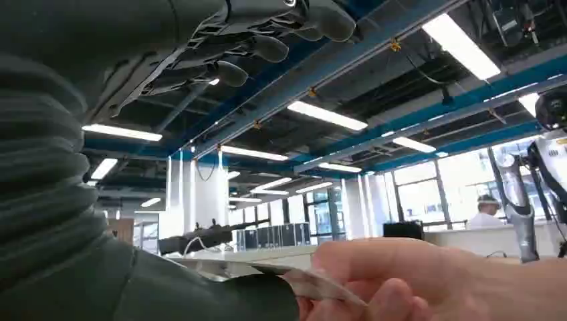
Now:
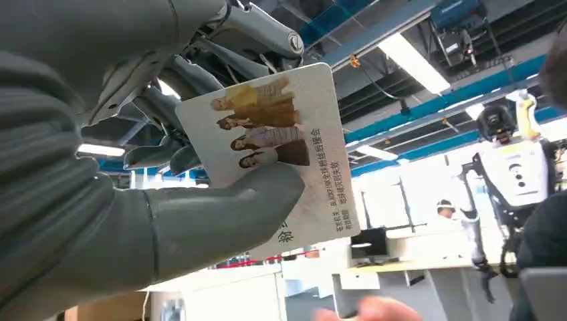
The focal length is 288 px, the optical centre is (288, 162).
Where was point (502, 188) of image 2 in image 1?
[562, 181]
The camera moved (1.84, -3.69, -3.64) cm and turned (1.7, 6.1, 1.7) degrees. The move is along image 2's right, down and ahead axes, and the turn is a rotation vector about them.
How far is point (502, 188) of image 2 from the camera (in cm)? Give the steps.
In image 1: (562, 181)
Lens distortion: small
With the camera's turn undone = (562, 181) rotated by (-1.7, -6.1, -1.7) degrees = (510, 181)
Parallax in x = 510 − 502 = 8 px, too small to triangulate
Depth by eye ≈ 130.8 cm
